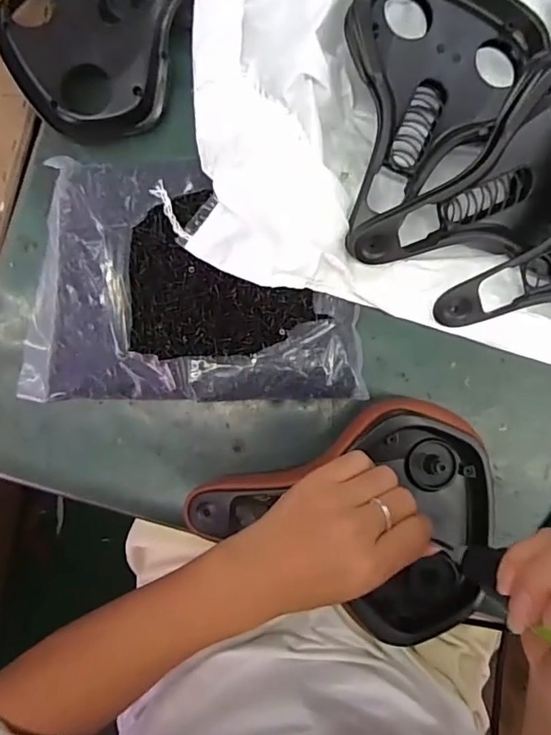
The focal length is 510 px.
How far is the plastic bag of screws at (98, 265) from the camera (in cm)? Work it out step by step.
Endpoints: (30, 316), (359, 314)
True span ≈ 29.0 cm
Apparent span = √((359 − 30)² + (316 − 314)²) = 329 px
Distance from the camera = focal length × true span / apparent span = 510 × 29.0 / 329 = 45.0 cm
